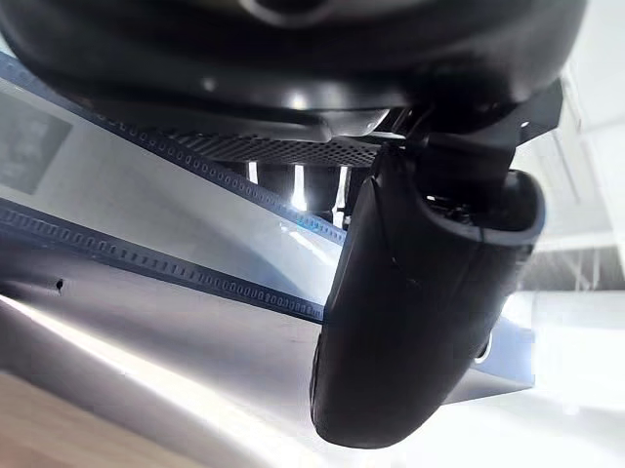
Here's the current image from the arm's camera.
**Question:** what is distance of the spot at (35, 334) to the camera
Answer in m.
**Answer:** 0.125 m

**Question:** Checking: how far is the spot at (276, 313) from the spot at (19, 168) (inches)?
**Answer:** 2.9 in

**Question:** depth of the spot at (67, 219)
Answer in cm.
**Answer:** 7.2 cm

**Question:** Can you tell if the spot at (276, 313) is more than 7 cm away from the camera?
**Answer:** yes

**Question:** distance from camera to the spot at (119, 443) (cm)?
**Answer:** 13.0 cm

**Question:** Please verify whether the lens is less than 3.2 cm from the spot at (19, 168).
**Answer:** no

